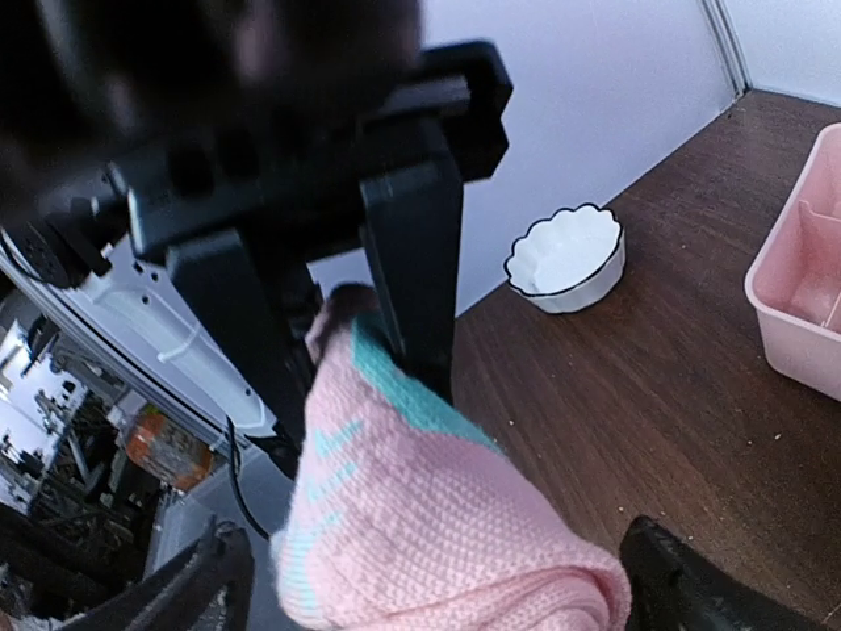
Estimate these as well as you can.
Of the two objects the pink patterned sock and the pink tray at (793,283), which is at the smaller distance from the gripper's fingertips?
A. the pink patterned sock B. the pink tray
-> A
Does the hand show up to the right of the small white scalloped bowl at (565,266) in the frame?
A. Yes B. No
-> B
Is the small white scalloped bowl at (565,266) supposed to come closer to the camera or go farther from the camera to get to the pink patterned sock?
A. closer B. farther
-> A
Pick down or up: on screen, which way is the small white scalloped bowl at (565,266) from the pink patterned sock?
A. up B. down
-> A
